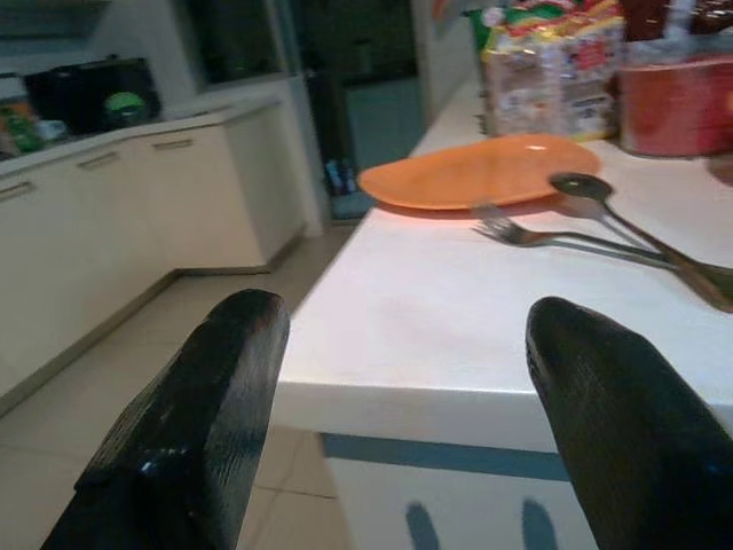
How much distance separates the camera from the spoon at (608, 206)?
32.4 cm
How far is pixel (491, 85) from me, looking through this camera?
53.6 cm
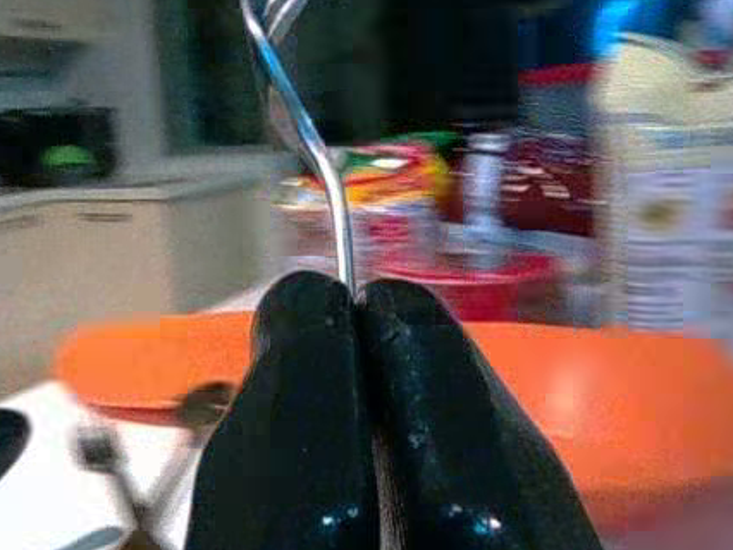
How much distance separates the camera from pixel (529, 207)?
53.5 cm
How far is pixel (709, 133) from me, looking through this camera?
40.3 cm
